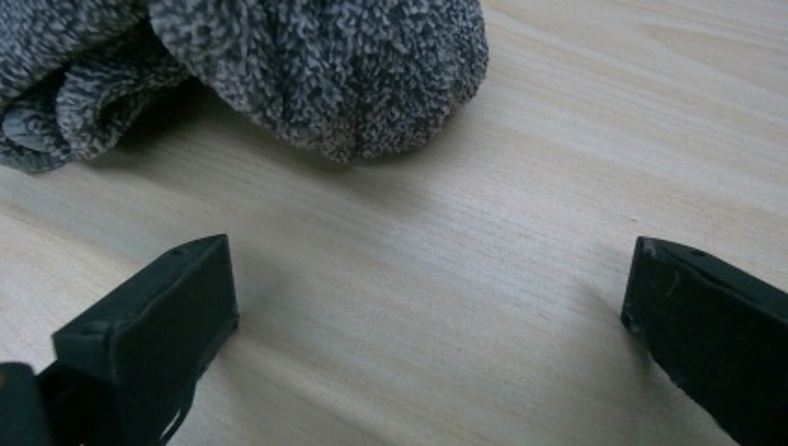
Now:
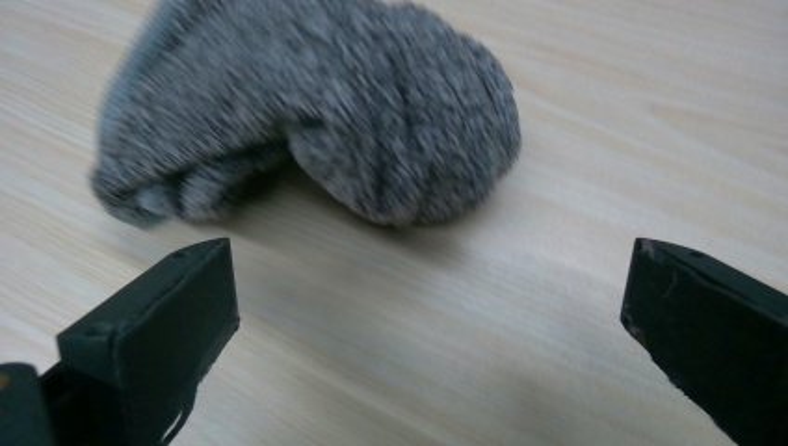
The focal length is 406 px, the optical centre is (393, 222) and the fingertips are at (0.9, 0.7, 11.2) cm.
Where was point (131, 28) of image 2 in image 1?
out of view
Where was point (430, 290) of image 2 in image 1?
[377, 240]
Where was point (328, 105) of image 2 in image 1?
out of view
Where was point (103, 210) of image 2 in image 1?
out of view
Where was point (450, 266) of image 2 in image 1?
[403, 211]
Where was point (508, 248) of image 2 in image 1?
[474, 188]
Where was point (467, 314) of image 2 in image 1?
[422, 267]
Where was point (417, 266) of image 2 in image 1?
[362, 212]
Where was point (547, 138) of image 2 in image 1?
[525, 65]
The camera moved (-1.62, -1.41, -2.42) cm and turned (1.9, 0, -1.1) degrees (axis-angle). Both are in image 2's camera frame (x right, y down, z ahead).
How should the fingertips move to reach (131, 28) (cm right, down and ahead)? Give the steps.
Same point in image 1: out of view, so can't triangulate
Depth ≈ 19.5 cm
Right of the camera ≈ -12.8 cm
Down from the camera ≈ -9.4 cm
Offset = (right, down, depth) - fingertips = (-12.8, -9.4, 19.5) - (0.9, 0.7, 11.2) = (-13.7, -10.1, 8.3) cm
Is that point where the fingertips would close? no
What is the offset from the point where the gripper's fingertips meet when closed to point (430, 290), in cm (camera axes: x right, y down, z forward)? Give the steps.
Same point in image 1: (377, 240)
Lens distortion: small
Corrected for the turn = (377, 240) rotated by (-1.9, 0, 1.1) degrees = (376, 253)
Disparity in x = 376 - 430 = -54 px
Pixels from centre = 376 - 393 = -17 px
Depth = (focal length × move right - pixels from centre × move ahead) / disparity = (406 × (-1.62) - (-17) × (-2.42)) / (-54) = (-657.72 - 41.14) / (-54) = -698.86 / (-54) = 12.9 cm
Right of the camera = (x - centre x) × depth / focal length = (430 - 393) × 12.9 / 406 = 1.2 cm
Down from the camera = (y - centre y) × depth / focal length = (290 - 222) × 12.9 / 406 = 2.2 cm
Offset = (right, down, depth) - fingertips = (1.2, 2.2, 12.9) - (0.9, 0.7, 11.2) = (0.3, 1.5, 1.7) cm
Is that point where the fingertips would close? no
